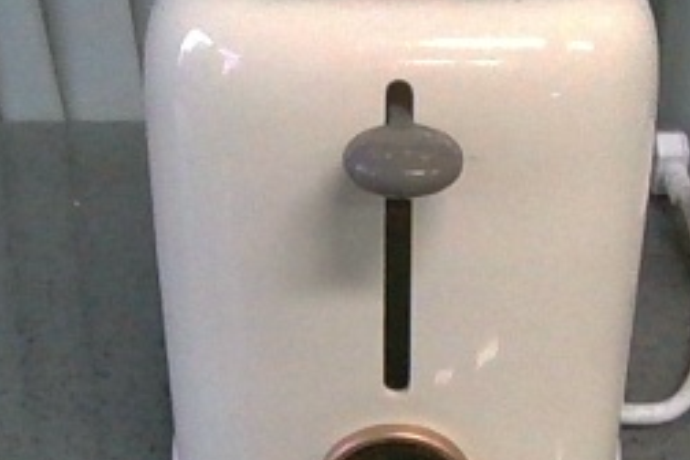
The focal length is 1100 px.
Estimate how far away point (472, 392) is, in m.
0.269
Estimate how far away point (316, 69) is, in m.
0.234
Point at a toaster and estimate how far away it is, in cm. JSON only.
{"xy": [403, 143], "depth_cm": 22.1}
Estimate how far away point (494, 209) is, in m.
0.246
